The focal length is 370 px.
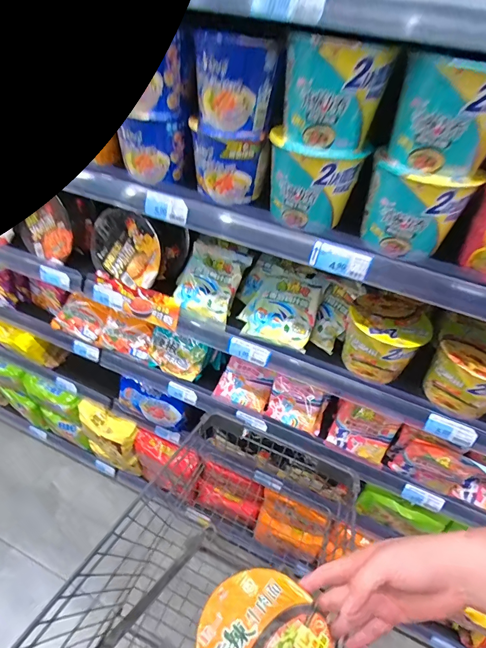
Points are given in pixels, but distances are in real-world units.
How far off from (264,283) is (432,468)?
19.08 inches

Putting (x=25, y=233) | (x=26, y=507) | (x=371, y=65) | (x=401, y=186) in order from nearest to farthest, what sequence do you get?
(x=371, y=65) < (x=401, y=186) < (x=25, y=233) < (x=26, y=507)

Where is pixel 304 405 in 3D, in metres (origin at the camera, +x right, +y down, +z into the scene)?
(0.135, 0.181, 0.824)

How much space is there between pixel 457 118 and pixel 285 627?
566 mm

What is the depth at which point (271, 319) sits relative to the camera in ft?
2.363

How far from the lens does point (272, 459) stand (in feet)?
2.966

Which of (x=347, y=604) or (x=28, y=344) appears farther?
(x=28, y=344)

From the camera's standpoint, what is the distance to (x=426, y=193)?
17.30 inches

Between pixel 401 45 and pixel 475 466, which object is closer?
pixel 401 45

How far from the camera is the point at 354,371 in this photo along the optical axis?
67.3 centimetres

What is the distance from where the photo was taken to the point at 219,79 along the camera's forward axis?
474mm

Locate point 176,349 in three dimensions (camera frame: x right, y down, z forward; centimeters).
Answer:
(-16.0, 6.1, 89.7)

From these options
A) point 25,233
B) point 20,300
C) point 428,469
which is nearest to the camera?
point 428,469

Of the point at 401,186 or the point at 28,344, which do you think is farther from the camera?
the point at 28,344

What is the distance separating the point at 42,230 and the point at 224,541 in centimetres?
103.7

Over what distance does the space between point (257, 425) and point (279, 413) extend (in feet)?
0.189

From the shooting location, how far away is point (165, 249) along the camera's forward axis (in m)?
0.811

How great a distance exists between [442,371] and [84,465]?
4.169 feet

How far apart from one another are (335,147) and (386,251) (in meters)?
0.151

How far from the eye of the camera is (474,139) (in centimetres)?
40.6

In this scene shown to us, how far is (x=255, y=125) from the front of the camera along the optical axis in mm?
517

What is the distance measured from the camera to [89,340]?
0.956 meters

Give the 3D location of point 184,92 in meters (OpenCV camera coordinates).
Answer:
(-0.085, -0.338, 0.544)
